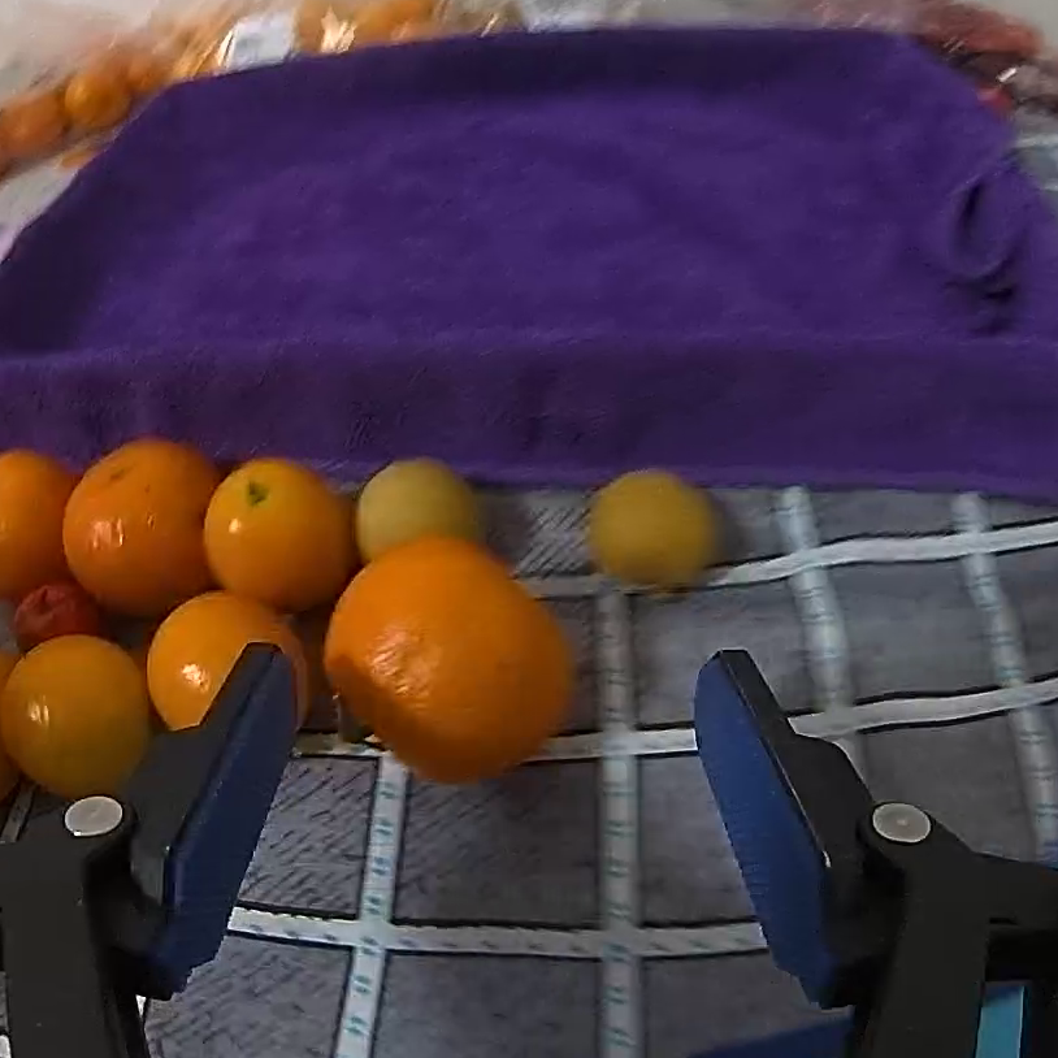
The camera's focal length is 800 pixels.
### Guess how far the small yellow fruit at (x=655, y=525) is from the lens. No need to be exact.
16 centimetres

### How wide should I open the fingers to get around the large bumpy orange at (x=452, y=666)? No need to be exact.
4 centimetres

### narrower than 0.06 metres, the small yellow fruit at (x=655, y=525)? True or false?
true

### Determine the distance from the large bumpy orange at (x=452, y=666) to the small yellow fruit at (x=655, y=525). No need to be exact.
5 centimetres

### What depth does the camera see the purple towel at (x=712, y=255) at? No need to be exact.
23 centimetres

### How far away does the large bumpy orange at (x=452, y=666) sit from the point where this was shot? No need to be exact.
12 centimetres

